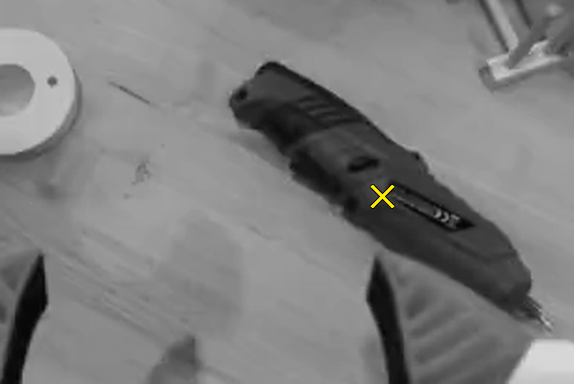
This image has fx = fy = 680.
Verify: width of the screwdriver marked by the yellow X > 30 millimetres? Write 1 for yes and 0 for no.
1
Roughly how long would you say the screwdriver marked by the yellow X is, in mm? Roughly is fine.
204 millimetres
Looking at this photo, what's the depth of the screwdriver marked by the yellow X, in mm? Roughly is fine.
389 millimetres
